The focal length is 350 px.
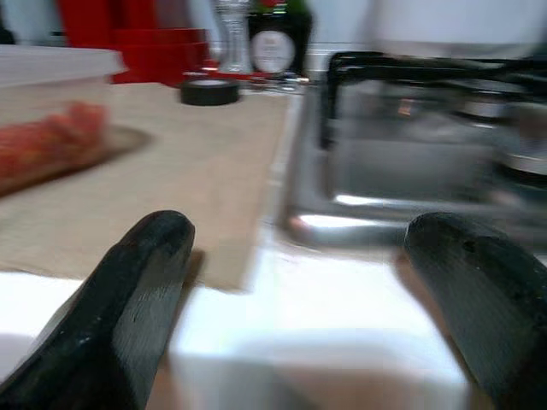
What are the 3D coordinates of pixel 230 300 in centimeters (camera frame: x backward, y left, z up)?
(-10.0, 1.3, -2.8)

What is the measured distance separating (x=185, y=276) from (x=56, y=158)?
0.11m

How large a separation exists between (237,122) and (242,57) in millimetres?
241

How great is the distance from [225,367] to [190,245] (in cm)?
3.3

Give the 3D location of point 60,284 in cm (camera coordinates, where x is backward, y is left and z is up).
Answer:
(-10.3, 6.4, -2.5)

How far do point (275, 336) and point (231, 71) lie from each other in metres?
0.46

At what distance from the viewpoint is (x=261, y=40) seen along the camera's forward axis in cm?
46.3

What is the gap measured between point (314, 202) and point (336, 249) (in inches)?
0.80

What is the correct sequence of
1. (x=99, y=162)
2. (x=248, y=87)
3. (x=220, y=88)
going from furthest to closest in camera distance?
(x=248, y=87) → (x=220, y=88) → (x=99, y=162)

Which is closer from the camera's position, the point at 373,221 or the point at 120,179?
the point at 373,221

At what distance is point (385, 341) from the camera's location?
8.7 centimetres

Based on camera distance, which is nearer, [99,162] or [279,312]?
[279,312]

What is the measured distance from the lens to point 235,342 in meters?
0.09

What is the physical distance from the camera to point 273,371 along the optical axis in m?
0.08

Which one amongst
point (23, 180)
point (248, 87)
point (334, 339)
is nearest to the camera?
point (334, 339)

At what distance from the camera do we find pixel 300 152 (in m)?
0.18

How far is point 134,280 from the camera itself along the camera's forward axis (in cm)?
6.4

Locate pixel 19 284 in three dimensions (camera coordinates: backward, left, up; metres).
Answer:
(-0.104, 0.076, -0.025)

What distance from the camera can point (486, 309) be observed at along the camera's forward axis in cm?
6.9

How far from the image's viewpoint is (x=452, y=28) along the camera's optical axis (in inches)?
13.10

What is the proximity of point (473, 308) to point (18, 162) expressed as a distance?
180 millimetres

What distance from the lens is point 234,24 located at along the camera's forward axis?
0.46m
